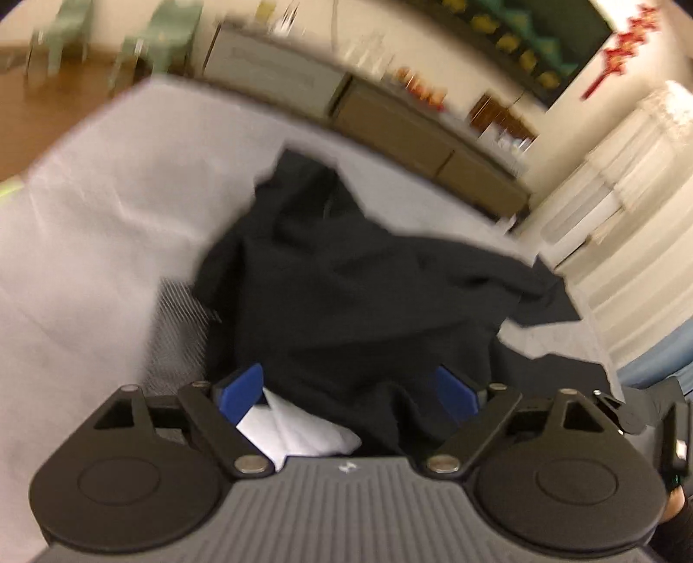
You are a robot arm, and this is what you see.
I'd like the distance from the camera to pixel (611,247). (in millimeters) 1610 mm
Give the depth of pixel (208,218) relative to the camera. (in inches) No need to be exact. 12 in
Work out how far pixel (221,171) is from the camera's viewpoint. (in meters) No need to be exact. 0.36 m
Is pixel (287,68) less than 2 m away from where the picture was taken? Yes
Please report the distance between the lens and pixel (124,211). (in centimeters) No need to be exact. 27 cm
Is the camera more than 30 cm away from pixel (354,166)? Yes
